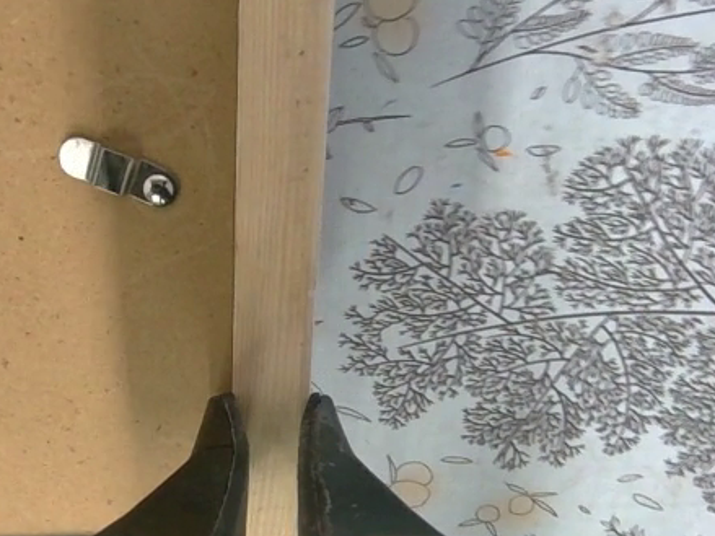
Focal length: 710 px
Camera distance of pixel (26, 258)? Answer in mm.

Maybe 151 mm.

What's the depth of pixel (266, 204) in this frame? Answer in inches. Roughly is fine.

Its depth is about 6 in.

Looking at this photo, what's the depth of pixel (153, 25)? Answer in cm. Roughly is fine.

It's roughly 14 cm from the lens.

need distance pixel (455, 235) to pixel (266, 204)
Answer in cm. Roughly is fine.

Best guess: 5 cm.

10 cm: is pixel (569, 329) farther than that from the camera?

Yes

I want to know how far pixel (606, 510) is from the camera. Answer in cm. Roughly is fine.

Depth: 19 cm.

